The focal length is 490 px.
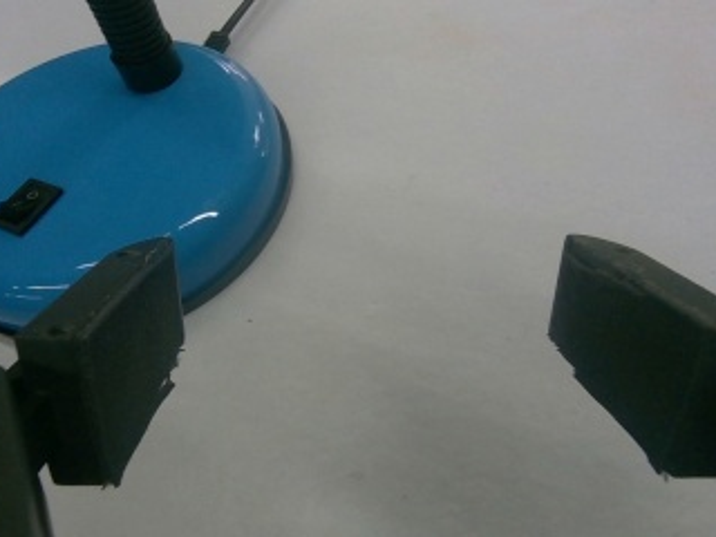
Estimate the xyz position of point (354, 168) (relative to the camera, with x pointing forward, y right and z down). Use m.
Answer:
(0.195, -0.002, -0.040)

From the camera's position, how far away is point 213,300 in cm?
16.5

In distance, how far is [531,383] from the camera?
147mm

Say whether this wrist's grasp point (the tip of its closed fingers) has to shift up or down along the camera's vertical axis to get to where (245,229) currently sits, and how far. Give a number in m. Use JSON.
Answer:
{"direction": "up", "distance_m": 0.020}

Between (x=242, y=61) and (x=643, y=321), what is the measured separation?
8.51 inches

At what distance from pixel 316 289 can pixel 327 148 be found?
6.7 cm

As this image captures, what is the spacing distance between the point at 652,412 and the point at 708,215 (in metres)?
0.133

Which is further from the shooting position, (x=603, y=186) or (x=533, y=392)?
(x=603, y=186)

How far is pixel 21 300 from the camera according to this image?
0.145m

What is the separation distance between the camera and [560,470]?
134 millimetres

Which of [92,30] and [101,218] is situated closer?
[101,218]

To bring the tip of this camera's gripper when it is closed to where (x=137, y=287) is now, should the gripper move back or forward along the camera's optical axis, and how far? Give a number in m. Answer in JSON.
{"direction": "back", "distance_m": 0.035}

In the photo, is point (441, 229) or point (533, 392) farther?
point (441, 229)

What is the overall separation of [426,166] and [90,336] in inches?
6.00

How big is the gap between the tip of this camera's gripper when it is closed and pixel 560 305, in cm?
4.0

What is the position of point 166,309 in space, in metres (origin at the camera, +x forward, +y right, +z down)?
(0.087, -0.035, 0.008)

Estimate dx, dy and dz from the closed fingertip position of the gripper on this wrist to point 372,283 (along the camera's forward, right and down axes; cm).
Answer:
(5.4, 0.2, -0.1)

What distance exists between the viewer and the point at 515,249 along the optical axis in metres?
0.172

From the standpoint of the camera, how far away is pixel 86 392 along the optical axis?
64 mm

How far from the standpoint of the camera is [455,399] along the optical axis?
0.475 ft

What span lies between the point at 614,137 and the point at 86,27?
271mm

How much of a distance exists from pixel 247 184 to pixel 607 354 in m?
0.121

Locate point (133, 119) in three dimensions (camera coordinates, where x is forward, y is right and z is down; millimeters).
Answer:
(179, -85, -56)

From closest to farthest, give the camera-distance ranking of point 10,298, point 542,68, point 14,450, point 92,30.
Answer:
point 14,450, point 10,298, point 542,68, point 92,30

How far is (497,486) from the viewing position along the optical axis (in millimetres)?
132

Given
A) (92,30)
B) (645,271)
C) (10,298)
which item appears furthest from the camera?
(92,30)

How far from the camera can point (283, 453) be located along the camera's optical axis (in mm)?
138
